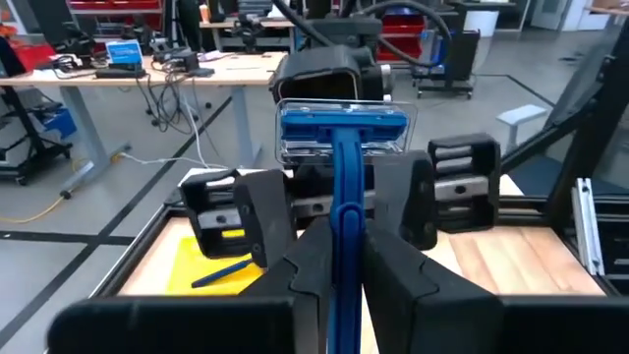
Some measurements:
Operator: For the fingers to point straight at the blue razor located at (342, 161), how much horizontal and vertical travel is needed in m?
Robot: left: 0.002; up: 0.026
